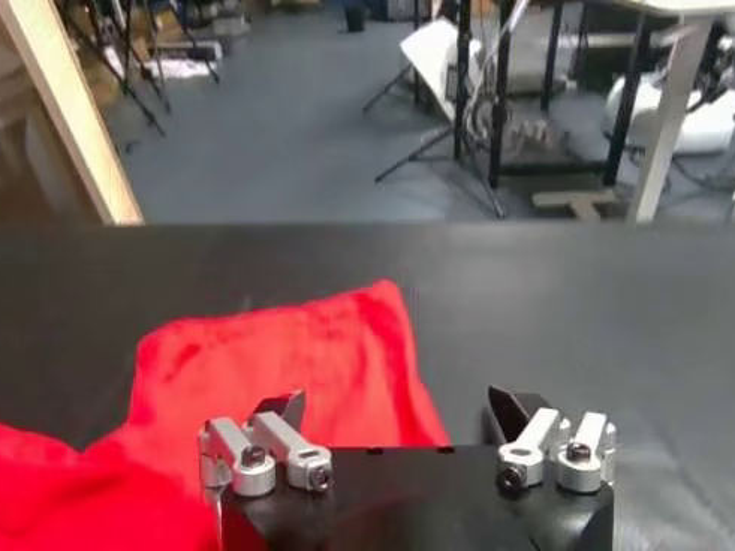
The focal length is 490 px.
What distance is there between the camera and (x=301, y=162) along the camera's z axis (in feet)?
8.214

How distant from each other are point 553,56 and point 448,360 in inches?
119.76

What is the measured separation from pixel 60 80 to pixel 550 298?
0.954 metres

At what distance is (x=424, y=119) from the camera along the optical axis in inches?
113.42

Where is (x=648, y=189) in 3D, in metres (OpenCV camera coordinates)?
(0.790, -0.241, 1.366)

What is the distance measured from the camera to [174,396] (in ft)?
0.778

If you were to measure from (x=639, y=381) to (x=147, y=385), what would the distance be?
239 millimetres

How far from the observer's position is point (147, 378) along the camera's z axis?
243mm

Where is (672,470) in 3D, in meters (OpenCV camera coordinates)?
(0.124, 0.080, 0.195)

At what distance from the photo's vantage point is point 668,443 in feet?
0.674

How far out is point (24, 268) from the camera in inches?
13.90

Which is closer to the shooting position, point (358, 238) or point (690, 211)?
point (358, 238)

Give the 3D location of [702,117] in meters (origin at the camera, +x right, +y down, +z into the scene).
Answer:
(1.477, -0.695, 2.137)

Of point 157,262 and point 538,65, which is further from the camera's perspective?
point 538,65

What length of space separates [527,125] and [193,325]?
98.52 inches

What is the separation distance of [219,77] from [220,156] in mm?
1640

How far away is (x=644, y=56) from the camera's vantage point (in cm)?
175.0

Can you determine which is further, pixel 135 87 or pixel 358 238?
pixel 135 87

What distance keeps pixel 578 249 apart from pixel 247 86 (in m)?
3.792

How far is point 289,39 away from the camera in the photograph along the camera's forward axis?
4.950 metres

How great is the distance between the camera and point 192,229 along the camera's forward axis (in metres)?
0.379

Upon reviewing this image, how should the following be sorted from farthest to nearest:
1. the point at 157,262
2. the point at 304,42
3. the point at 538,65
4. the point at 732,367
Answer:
the point at 304,42 → the point at 538,65 → the point at 157,262 → the point at 732,367

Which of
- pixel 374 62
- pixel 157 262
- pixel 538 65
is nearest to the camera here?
pixel 157 262
